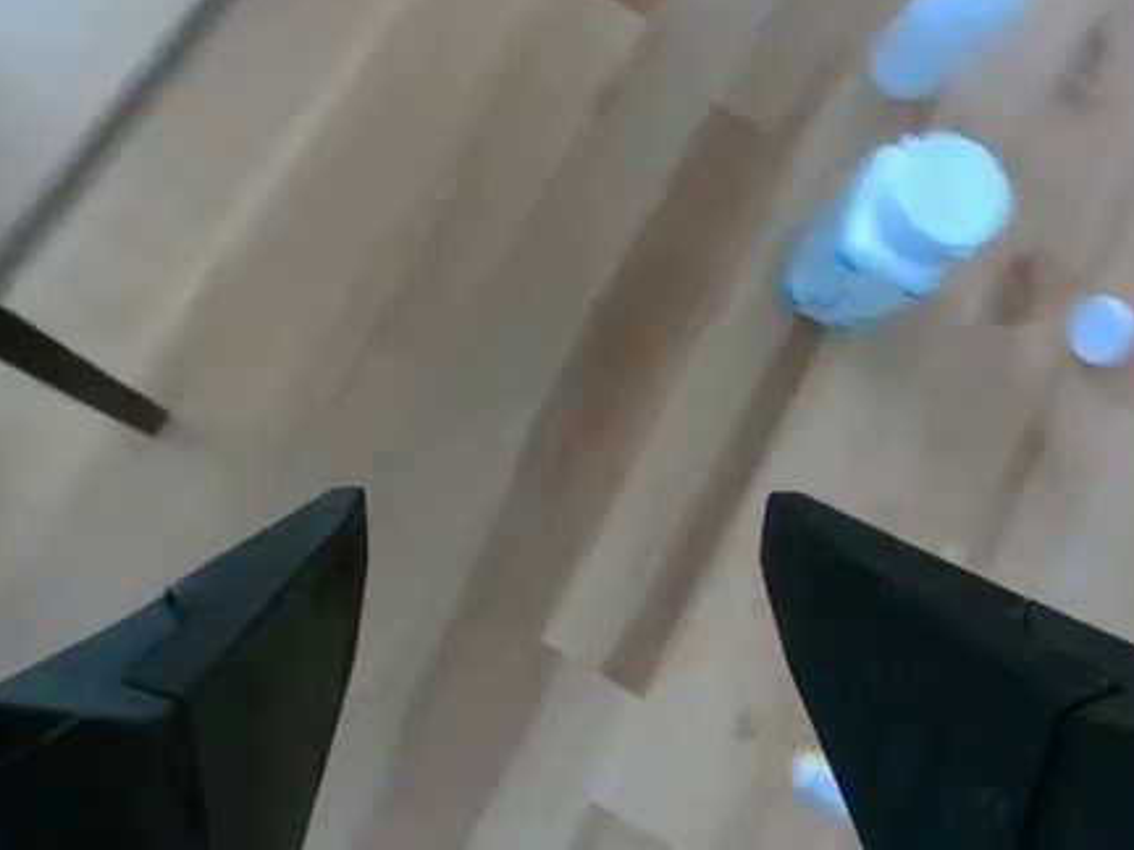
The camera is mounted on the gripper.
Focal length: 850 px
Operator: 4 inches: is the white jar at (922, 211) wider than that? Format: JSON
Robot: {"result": false}
